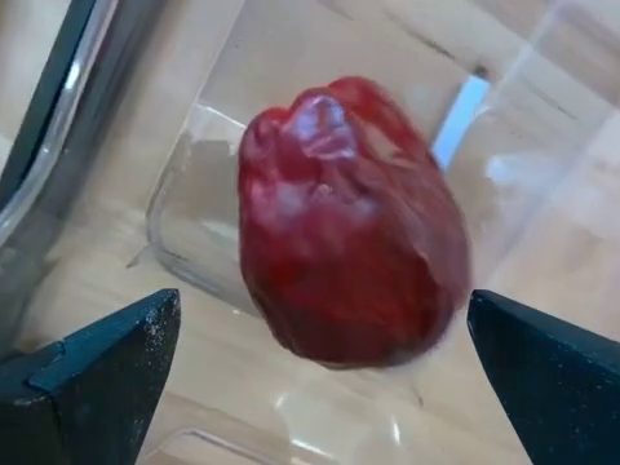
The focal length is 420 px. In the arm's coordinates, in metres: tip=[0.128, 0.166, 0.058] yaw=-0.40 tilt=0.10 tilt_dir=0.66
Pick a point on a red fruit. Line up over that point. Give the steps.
Red fruit: pixel (357, 253)
Where the gripper would land: (327, 298)
Error right in the image ≈ 0.008 m
Error up in the image ≈ 0.013 m
Image right, in the arm's axes = (cos(yaw), sin(yaw)) = (cos(-0.40), sin(-0.40)) = (0.921, -0.389)
Image up, in the arm's axes = (-sin(yaw), cos(yaw)) = (0.389, 0.921)
Move = error right × image right + error up × image up = 0.008 × (0.921, -0.389) + 0.013 × (0.389, 0.921) = (0.012, 0.009) m
New position = tip + move = (0.128, 0.166) + (0.012, 0.009) = (0.140, 0.175) m
Distance to move = √(0.012² + 0.009²) = 0.015 m
Lined up to begin with (within 0.02 m)? 0.015 < 0.02, so yes
